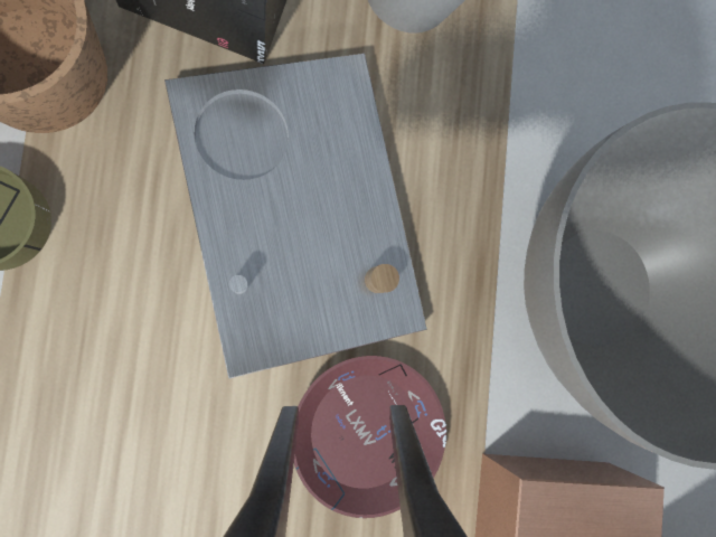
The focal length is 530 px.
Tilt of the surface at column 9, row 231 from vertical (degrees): 90°
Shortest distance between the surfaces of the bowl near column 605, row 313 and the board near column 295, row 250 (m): 0.053 metres
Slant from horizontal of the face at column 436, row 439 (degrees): 46°
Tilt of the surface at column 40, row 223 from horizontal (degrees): 90°
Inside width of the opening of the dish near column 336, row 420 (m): 0.081 metres
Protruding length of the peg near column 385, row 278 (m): 0.017 metres
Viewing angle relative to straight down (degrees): 12°
